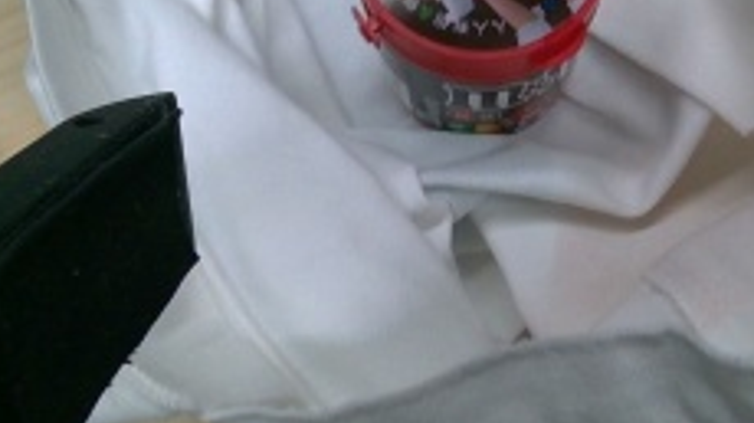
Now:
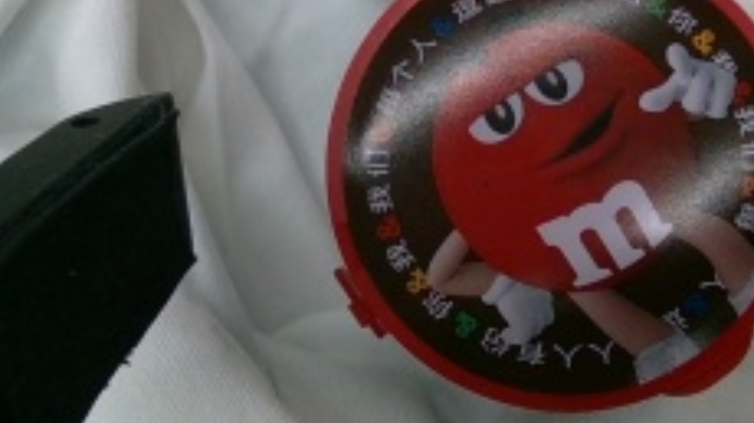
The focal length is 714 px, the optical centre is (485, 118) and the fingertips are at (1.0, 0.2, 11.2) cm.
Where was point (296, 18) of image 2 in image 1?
out of view
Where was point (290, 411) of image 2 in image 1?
[312, 115]
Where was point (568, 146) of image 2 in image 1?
out of view
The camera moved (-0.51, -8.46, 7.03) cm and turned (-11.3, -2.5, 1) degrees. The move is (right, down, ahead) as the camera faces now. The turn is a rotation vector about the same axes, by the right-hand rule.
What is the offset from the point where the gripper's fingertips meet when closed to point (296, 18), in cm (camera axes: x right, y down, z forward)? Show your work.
Match in image 1: out of view, so can't triangulate
Depth ≈ 18.3 cm
Right of the camera = (x - centre x) * depth / focal length = (296 - 485) * 18.3 / 714 = -4.8 cm
Down from the camera = (y - centre y) * depth / focal length = (18 - 118) * 18.3 / 714 = -2.6 cm
From the fingertips = (right, down, depth) - fingertips = (-4.8, -2.6, 18.3) - (1.0, 0.2, 11.2) = (-5.8, -2.8, 7.1) cm
Between the fingers? no
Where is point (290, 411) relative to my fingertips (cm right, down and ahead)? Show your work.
Match in image 1: (312, 115)
Lens distortion: small
Without the rotation = (312, 115) rotated by (11.3, 2.5, -1) degrees = (340, -24)
Disparity in y = -24 - 411 = -435 px
Pixels from centre = -24 - 118 = -142 px
Depth = (focal length * move down - pixels from centre * move ahead) / disparity = (714 * (-8.46) - (-142) * 7.03) / (-435) = (-6040.44 - (-998.26)) / (-435) = -5042.18 / (-435) = 11.6 cm
Right of the camera = (x - centre x) * depth / focal length = (290 - 485) * 11.6 / 714 = -3.2 cm
Down from the camera = (y - centre y) * depth / focal length = (411 - 118) * 11.6 / 714 = 4.8 cm
From the fingertips = (right, down, depth) - fingertips = (-3.2, 4.8, 11.6) - (1.0, 0.2, 11.2) = (-4.2, 4.6, 0.4) cm
Between the fingers? no
